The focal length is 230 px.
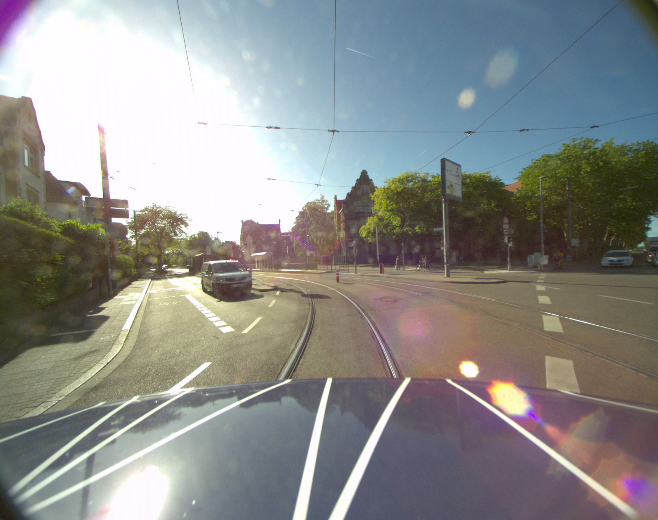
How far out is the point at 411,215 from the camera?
92.6 feet

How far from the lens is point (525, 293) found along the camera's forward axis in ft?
30.8

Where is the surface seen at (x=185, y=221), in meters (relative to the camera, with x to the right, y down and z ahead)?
(-36.58, -10.42, 58.28)

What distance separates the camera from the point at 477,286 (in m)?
11.3

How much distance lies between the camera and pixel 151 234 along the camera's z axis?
194ft

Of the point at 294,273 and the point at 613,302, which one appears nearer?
the point at 613,302

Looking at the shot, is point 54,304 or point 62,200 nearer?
point 54,304

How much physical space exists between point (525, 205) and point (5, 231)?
49662 mm

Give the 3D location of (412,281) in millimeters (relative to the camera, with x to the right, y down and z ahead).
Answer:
(5221, 1227, 14756)

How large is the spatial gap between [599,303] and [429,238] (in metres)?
48.5

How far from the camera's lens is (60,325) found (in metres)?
6.69

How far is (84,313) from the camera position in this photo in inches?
338

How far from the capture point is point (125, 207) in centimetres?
1388

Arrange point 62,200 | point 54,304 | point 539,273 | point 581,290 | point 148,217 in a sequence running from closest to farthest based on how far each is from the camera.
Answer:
point 54,304, point 581,290, point 539,273, point 62,200, point 148,217

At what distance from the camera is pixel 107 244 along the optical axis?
12011 mm

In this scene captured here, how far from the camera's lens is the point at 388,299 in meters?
9.55

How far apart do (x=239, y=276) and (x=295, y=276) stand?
40.8 ft

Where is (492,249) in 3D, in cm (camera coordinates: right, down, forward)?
(3456, -275, 4921)

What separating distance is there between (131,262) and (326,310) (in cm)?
2457

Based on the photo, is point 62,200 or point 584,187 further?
point 584,187

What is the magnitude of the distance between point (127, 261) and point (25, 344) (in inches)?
724

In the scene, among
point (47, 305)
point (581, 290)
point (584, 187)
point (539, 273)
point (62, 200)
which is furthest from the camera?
point (584, 187)

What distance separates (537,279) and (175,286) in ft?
86.1
